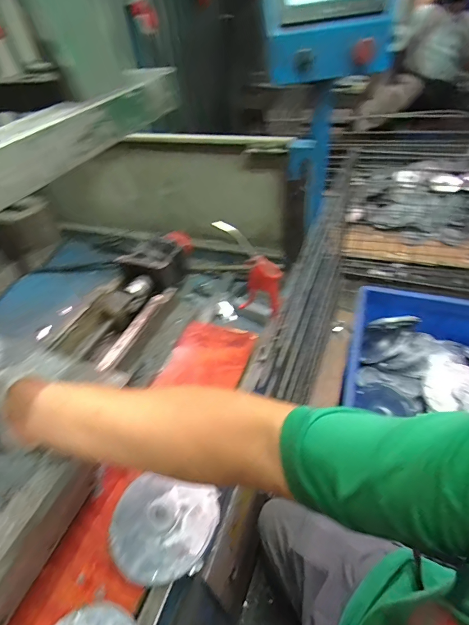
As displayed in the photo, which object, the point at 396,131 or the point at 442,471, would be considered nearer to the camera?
the point at 442,471

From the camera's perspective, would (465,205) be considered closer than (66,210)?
No

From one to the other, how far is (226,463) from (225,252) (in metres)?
0.732

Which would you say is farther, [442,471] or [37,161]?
[37,161]

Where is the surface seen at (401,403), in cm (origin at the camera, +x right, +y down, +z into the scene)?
(33.9, 18.4, 71.5)

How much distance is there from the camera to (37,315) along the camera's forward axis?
2.964ft

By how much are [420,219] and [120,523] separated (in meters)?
2.279

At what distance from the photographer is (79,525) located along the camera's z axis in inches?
19.09

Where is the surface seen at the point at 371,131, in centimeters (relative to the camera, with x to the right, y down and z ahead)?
(78.1, -103.0, 201.4)

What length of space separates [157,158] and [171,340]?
0.467 meters

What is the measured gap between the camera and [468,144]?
6.160 ft

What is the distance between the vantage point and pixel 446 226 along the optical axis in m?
2.191

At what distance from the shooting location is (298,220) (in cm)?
80.6

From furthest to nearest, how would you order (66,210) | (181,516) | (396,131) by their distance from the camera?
(396,131), (66,210), (181,516)

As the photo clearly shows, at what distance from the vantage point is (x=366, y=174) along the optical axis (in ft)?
8.208

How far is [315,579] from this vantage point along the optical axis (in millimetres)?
549

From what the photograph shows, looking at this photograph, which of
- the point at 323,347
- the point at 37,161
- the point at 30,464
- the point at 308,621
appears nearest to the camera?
the point at 37,161

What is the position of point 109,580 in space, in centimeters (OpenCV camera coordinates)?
(-15.3, 32.8, 43.3)

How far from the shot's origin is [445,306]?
3.005ft

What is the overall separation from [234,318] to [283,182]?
12.41 inches

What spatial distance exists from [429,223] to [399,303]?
156.8 centimetres

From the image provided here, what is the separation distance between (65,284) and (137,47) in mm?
1784

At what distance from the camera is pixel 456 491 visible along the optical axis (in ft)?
0.704
